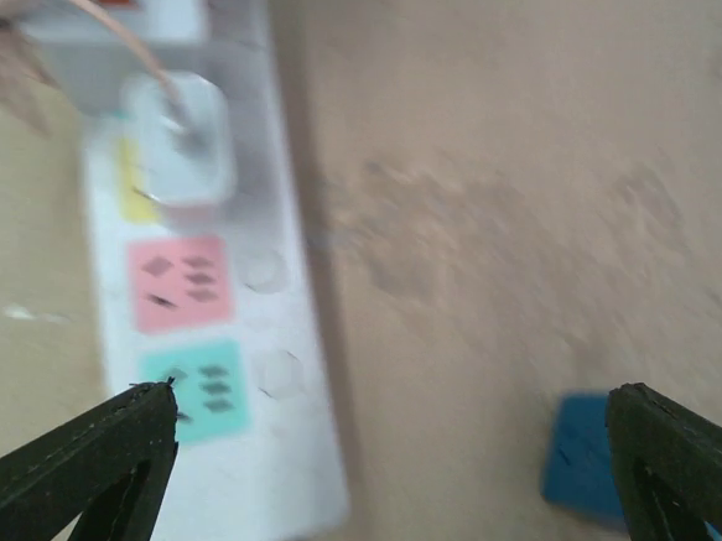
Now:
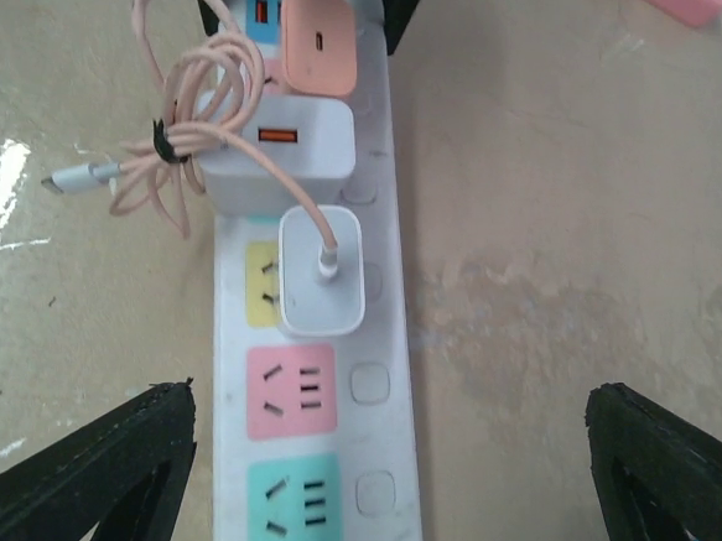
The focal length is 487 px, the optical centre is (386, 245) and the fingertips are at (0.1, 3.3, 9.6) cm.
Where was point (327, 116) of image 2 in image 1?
out of view
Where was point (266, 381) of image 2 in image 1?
[150, 274]
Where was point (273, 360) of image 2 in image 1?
[154, 253]
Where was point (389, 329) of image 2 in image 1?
[278, 215]
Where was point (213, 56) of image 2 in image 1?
out of view
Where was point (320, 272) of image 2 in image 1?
[169, 130]
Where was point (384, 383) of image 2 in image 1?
[278, 268]
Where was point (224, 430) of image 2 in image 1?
[111, 325]
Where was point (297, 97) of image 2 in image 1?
out of view
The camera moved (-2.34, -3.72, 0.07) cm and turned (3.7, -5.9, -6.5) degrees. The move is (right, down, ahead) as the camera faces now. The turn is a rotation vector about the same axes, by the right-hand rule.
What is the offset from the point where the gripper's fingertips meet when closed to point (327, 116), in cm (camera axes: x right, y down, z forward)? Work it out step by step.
Match in image 1: out of view, so can't triangulate
Depth by eye ≈ 16.0 cm
Right of the camera = (x − centre x) × depth / focal length = (327 − 386) × 16.0 / 487 = -1.9 cm
Down from the camera = (y − centre y) × depth / focal length = (116 − 245) × 16.0 / 487 = -4.2 cm
Offset = (right, down, depth) − fingertips = (-1.9, -4.2, 16.0) − (0.1, 3.3, 9.6) = (-2.0, -7.5, 6.4) cm
Would the fingertips close on that exact spot? no
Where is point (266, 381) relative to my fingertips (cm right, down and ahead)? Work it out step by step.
Match in image 1: (150, 274)
Lens distortion: small
With the camera's turn undone = (150, 274) rotated by (-3.7, 5.9, 6.5) degrees = (205, 281)
Parallax in y = 281 − 381 = -100 px
Pixels from centre = 281 − 245 = 36 px
Depth = (focal length × move down − pixels from centre × move ahead) / parallax = (487 × (-3.72) − 36 × 0.07) / (-100) = (-1811.64 − 2.52) / (-100) = -1814.16 / (-100) = 18.1 cm
Right of the camera = (x − centre x) × depth / focal length = (266 − 386) × 18.1 / 487 = -4.5 cm
Down from the camera = (y − centre y) × depth / focal length = (381 − 245) × 18.1 / 487 = 5.1 cm
Offset = (right, down, depth) − fingertips = (-4.5, 5.1, 18.1) − (0.1, 3.3, 9.6) = (-4.6, 1.8, 8.5) cm
Would the fingertips close on that exact spot? no
